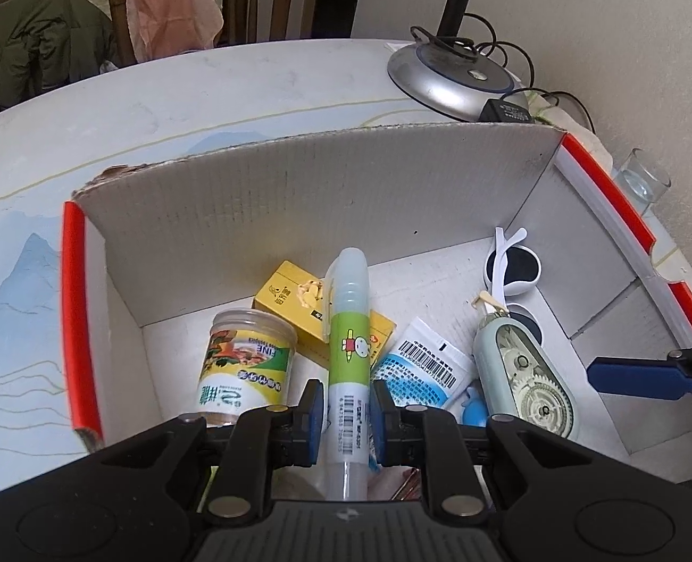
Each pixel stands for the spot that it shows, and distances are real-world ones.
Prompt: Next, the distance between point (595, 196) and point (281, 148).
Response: About 19.0 cm

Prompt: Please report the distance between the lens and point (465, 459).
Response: About 7.2 cm

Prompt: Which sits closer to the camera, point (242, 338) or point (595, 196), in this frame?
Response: Point (242, 338)

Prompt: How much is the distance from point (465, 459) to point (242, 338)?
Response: About 13.0 cm

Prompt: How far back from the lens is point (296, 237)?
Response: About 21.5 cm

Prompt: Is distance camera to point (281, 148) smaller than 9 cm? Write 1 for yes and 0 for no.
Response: 0

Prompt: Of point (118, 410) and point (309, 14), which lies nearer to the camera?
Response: Point (118, 410)

